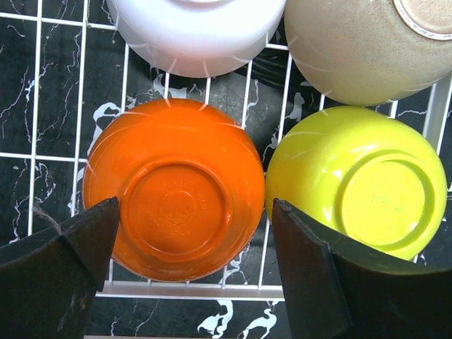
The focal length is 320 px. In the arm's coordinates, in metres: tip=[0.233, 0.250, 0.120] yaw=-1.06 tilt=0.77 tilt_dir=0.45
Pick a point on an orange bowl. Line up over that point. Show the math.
Orange bowl: at (174, 161)
Going straight down, the gripper lands at: (193, 203)
Gap right in the image ≈ -0.009 m
Gap up in the image ≈ 0.021 m
Image right, in the arm's axes = (cos(yaw), sin(yaw)) = (cos(-1.06), sin(-1.06)) = (0.489, -0.872)
Image up, in the arm's axes = (-sin(yaw), cos(yaw)) = (0.872, 0.489)
Move = gap right × image right + gap up × image up = -0.009 × (0.489, -0.872) + 0.021 × (0.872, 0.489) = (0.014, 0.018) m
Target = tip + move = (0.233, 0.250) + (0.014, 0.018) = (0.247, 0.268) m
Length of the move = √(0.014² + 0.018²) = 0.023 m
Lined up before the move (within 0.02 m)? 0.023 ≥ 0.02, so no
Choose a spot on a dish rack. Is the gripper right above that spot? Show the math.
Dish rack: at (260, 291)
Going straight down, the gripper lands at: (193, 203)
Gap right in the image ≈ 0.060 m
Gap up in the image ≈ -0.102 m
Image right, in the arm's axes = (cos(yaw), sin(yaw)) = (cos(-1.06), sin(-1.06)) = (0.489, -0.872)
Image up, in the arm's axes = (-sin(yaw), cos(yaw)) = (0.872, 0.489)
Move = gap right × image right + gap up × image up = 0.060 × (0.489, -0.872) + (-0.102) × (0.872, 0.489) = (-0.060, -0.102) m
Target = tip + move = (0.233, 0.250) + (-0.060, -0.102) = (0.173, 0.148) m
Length of the move = √((-0.060)² + (-0.102)²) = 0.118 m
Lined up (within 0.02 m)? 0.118 ≥ 0.02, so no
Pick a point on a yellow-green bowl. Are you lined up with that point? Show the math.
Yellow-green bowl: at (356, 171)
Going straight down, the gripper lands at: (193, 203)
Gap right in the image ≈ 0.086 m
Gap up in the image ≈ 0.014 m
Image right, in the arm's axes = (cos(yaw), sin(yaw)) = (cos(-1.06), sin(-1.06)) = (0.489, -0.872)
Image up, in the arm's axes = (-sin(yaw), cos(yaw)) = (0.872, 0.489)
Move = gap right × image right + gap up × image up = 0.086 × (0.489, -0.872) + 0.014 × (0.872, 0.489) = (0.054, -0.068) m
Target = tip + move = (0.233, 0.250) + (0.054, -0.068) = (0.287, 0.182) m
Length of the move = √(0.054² + (-0.068)²) = 0.087 m
Lined up (within 0.02 m)? 0.087 ≥ 0.02, so no
